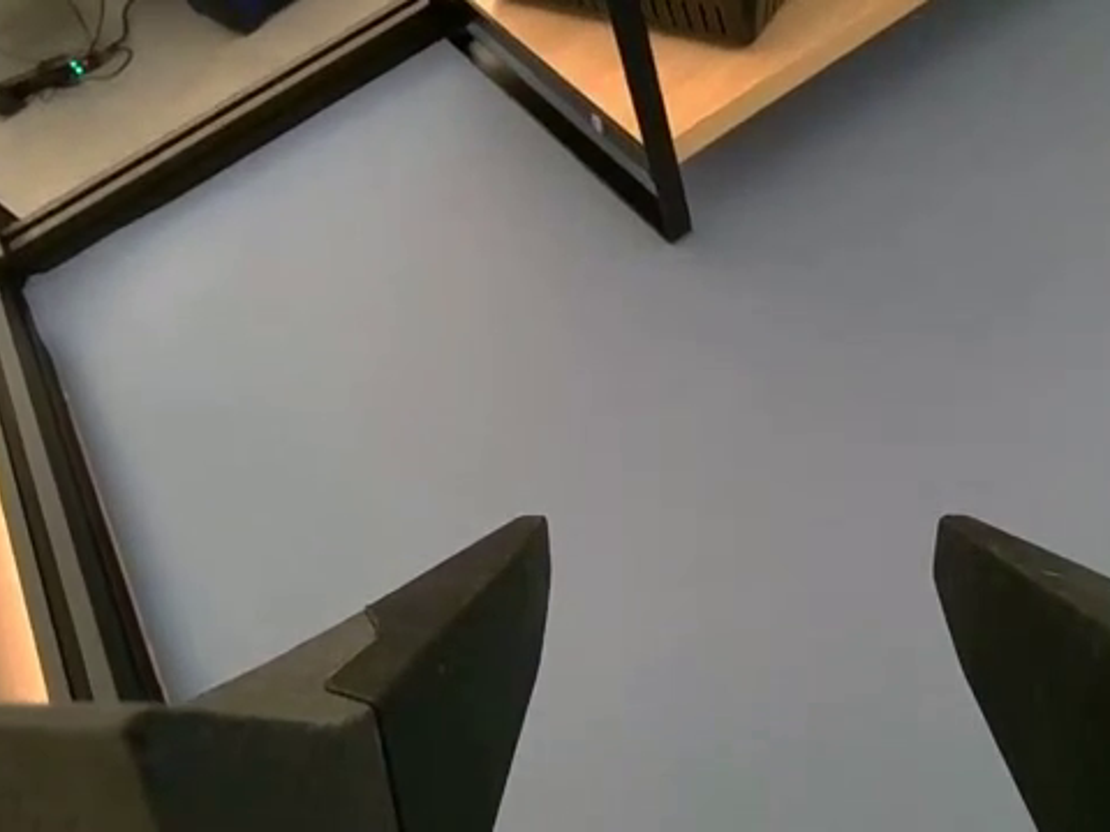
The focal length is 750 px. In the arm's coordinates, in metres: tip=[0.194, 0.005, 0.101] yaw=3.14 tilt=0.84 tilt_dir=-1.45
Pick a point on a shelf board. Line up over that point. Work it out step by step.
Shelf board: pixel (722, 82)
Where the gripper would land: (761, 684)
Offset right in the image ≈ 0.001 m
Offset up in the image ≈ 0.201 m
Image right, in the arm's axes = (cos(yaw), sin(yaw)) = (cos(3.14), sin(3.14)) = (-1.000, 0.002)
Image up, in the arm's axes = (-sin(yaw), cos(yaw)) = (-0.002, -1.000)
Move = offset right × image right + offset up × image up = 0.001 × (-1.000, 0.002) + 0.201 × (-0.002, -1.000) = (-0.001, -0.201) m
Target = tip + move = (0.194, 0.005) + (-0.001, -0.201) = (0.193, -0.196) m
Distance to move = √((-0.001)² + (-0.201)²) = 0.201 m
Lined up to begin with (within 0.02 m)? 0.201 ≥ 0.02, so no
